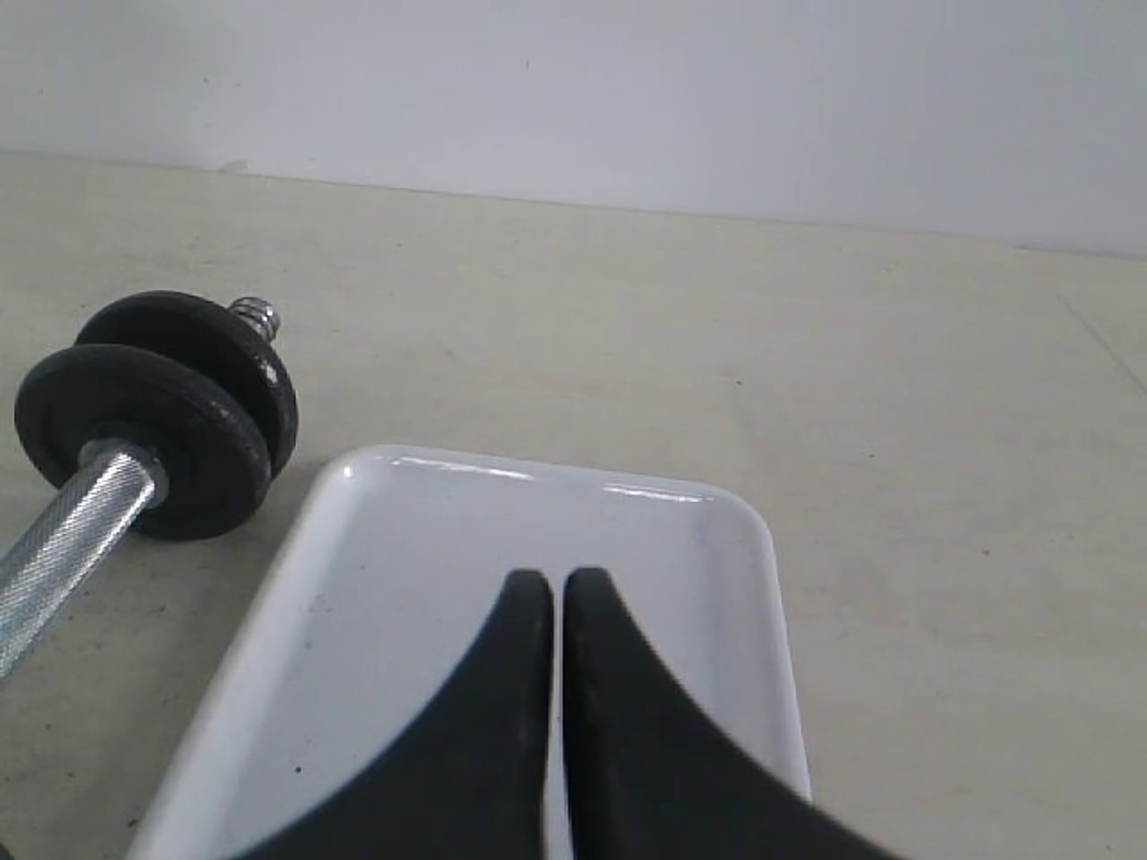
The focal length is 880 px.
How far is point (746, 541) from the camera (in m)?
0.378
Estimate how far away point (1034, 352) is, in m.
0.551
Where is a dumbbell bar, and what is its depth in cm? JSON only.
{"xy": [169, 411], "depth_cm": 30.9}
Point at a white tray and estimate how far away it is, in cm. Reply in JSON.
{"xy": [407, 538], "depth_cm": 37.1}
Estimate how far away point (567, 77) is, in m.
0.615
